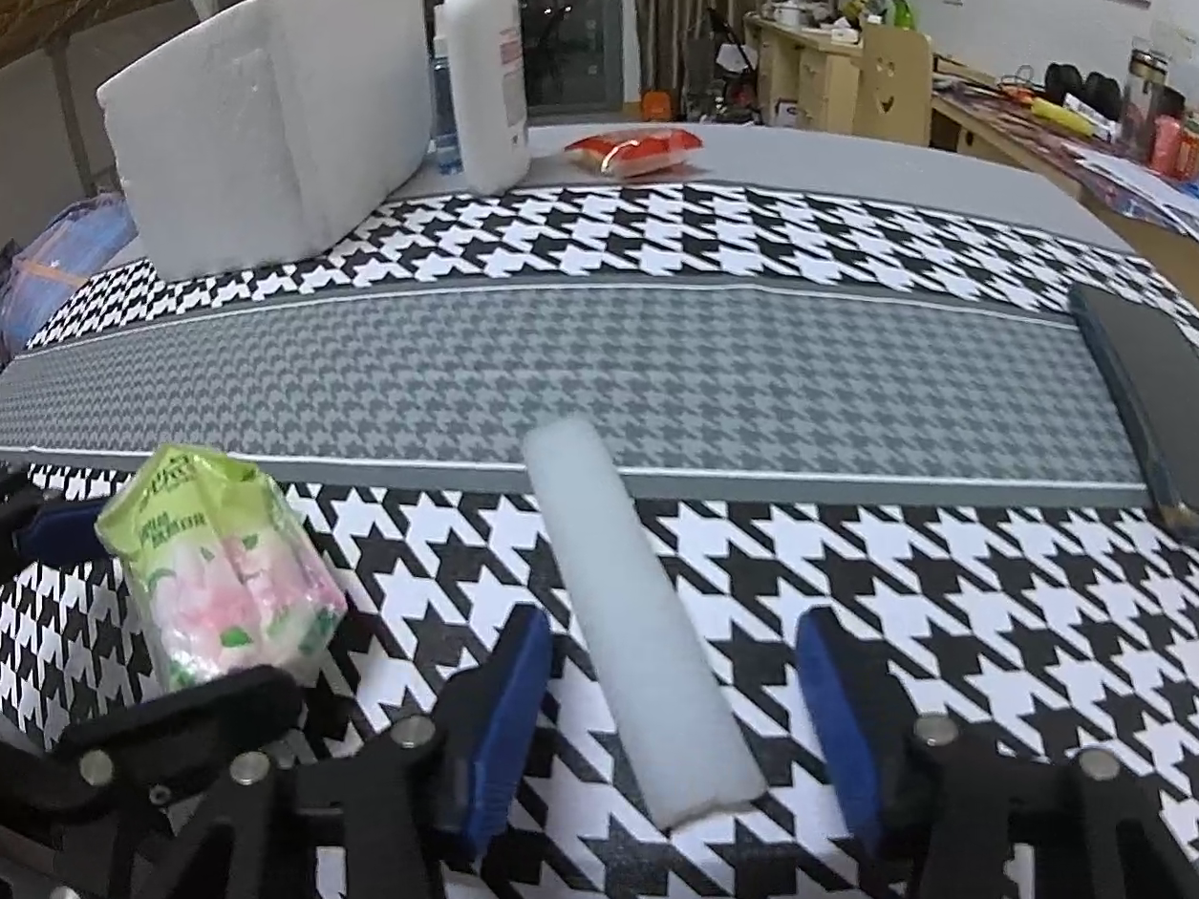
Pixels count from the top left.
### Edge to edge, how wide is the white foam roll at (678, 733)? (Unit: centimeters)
About 2 centimeters.

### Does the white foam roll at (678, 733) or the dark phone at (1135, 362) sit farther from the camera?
The dark phone is more distant.

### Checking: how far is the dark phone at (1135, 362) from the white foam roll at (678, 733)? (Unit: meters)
Approximately 0.24 meters.

